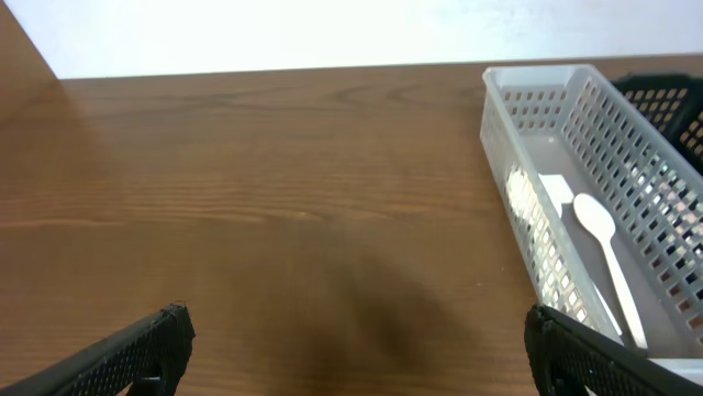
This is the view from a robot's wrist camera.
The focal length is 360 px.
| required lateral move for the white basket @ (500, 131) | right |
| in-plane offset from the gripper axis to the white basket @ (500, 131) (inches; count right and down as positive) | [6, 1] |
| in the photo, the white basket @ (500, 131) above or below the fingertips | above |
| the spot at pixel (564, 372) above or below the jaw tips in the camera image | below |
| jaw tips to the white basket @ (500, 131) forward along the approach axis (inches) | 12 |
